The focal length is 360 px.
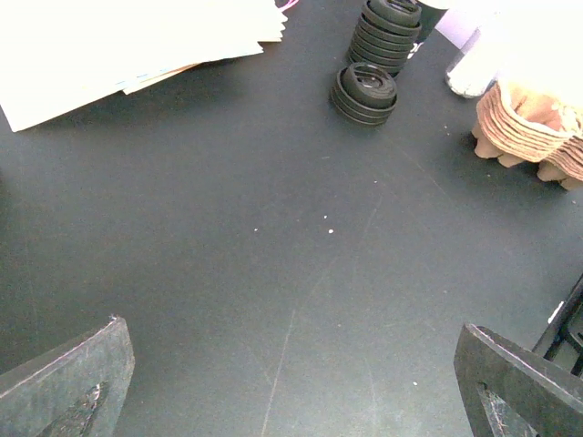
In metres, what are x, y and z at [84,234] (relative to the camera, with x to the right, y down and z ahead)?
(-0.178, 0.012, 0.303)

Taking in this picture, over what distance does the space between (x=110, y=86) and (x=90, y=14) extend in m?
0.076

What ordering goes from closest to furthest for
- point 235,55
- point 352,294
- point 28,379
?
1. point 28,379
2. point 352,294
3. point 235,55

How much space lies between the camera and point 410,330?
34.3 cm

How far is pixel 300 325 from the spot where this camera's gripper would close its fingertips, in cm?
22.8

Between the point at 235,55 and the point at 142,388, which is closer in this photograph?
the point at 142,388

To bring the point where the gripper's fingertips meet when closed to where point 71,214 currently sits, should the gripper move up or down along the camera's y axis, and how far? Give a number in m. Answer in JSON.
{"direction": "up", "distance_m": 0.039}

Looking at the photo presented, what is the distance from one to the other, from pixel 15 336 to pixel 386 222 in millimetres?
350

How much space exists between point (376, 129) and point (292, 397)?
34.9 cm

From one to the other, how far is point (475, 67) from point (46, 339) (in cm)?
63.7

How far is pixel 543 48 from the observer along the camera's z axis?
2.051ft

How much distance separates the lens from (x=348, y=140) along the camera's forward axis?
455mm

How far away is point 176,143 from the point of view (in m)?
0.379

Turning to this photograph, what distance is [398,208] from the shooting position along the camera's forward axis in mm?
420

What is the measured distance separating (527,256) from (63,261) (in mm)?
503

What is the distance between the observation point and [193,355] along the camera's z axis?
0.280 metres

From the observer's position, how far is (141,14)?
0.400m

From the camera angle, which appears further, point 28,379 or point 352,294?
point 352,294

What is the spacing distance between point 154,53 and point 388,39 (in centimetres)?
30.8

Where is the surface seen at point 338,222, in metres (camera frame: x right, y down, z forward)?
(0.049, 0.002, 0.385)

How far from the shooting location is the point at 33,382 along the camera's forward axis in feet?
0.201

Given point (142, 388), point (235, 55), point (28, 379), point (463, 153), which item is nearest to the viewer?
point (28, 379)

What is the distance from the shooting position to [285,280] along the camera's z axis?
334 millimetres

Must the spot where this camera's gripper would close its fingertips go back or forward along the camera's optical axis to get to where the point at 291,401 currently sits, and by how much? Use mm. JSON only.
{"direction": "forward", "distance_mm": 187}

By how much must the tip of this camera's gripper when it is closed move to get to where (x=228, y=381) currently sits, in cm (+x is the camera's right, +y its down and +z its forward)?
(-5.1, 9.2, 18.2)

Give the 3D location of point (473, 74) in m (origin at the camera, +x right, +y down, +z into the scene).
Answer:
(0.284, -0.231, 0.558)
